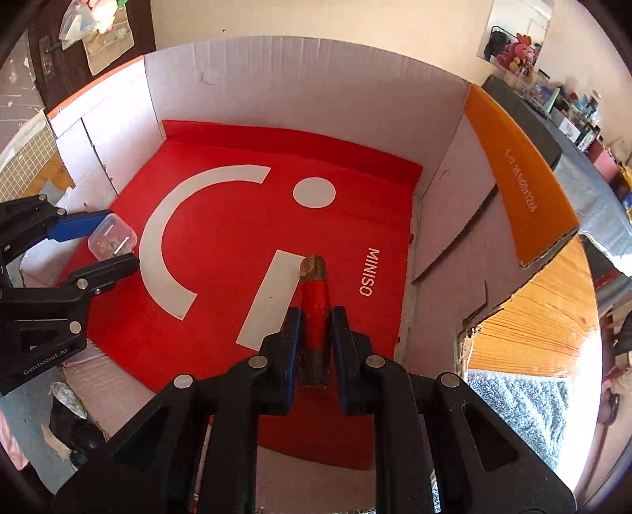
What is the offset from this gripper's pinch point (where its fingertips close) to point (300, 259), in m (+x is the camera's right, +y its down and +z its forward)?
(-0.010, -0.032, 0.021)

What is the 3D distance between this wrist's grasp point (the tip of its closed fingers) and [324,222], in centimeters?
6.9

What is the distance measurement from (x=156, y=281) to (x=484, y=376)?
0.221 m

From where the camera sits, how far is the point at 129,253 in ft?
0.407

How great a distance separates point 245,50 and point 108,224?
0.534 ft

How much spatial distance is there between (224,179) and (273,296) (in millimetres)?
109

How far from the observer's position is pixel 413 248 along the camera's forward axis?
15.8 cm

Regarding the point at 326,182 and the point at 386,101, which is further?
the point at 326,182

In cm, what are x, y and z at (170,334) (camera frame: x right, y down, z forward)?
(-8.1, 4.7, 11.6)

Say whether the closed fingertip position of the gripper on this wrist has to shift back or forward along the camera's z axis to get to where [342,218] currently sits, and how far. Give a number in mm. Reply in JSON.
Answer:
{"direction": "forward", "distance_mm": 40}

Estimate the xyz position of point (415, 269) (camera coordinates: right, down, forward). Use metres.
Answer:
(0.066, 0.011, 0.148)

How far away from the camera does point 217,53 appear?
0.433ft

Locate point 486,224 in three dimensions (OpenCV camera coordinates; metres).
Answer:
(0.071, -0.011, 0.081)

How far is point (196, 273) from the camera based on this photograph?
0.456ft

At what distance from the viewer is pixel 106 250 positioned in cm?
12.6

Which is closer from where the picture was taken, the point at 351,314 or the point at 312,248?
the point at 351,314

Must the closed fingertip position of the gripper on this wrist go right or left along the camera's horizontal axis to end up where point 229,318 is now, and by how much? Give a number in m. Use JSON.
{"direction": "left", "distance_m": 0.048}

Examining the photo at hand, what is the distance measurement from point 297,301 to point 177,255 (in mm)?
86

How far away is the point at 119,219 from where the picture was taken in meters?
0.135

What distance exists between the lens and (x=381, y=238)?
16.1 centimetres

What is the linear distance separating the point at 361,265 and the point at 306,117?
11.7cm

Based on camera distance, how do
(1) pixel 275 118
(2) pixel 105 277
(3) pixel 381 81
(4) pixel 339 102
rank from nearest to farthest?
(2) pixel 105 277 → (3) pixel 381 81 → (4) pixel 339 102 → (1) pixel 275 118

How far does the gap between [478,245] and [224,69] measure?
8.14 inches

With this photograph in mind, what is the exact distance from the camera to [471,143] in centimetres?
10.4

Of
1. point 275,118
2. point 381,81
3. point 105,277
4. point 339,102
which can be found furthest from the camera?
point 275,118

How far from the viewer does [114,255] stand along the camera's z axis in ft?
0.416
